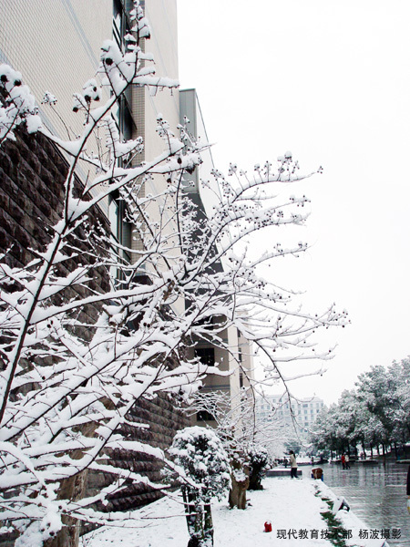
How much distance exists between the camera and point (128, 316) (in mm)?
3939

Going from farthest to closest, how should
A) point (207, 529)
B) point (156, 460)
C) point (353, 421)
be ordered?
1. point (353, 421)
2. point (156, 460)
3. point (207, 529)

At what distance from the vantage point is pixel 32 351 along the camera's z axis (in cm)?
321

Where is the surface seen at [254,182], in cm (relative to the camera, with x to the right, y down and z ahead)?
(49, -90, 457)

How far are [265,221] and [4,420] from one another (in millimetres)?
3076

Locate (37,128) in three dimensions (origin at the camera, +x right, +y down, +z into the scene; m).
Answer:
(-0.75, -0.65, 2.07)

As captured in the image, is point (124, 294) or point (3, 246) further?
point (3, 246)

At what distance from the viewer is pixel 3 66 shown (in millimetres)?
1939

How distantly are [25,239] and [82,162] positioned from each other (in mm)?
2775

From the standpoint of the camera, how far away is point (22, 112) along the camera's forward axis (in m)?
2.23

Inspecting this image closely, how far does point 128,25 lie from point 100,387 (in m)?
12.1

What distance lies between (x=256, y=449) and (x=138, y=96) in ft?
40.3

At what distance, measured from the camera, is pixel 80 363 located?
9.29ft

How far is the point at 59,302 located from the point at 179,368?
4.08 meters

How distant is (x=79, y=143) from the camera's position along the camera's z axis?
1911mm

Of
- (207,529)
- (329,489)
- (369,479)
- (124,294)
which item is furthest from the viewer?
(369,479)

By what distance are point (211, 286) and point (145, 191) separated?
785 cm

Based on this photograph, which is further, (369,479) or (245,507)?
(369,479)

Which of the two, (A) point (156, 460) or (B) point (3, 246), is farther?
(A) point (156, 460)

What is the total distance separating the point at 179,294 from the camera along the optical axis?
4.92 metres

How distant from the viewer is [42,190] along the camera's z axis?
6.21m

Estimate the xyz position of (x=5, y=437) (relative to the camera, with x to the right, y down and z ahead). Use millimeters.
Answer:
(-978, 800, 2262)

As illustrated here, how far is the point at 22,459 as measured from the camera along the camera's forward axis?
1.99 meters
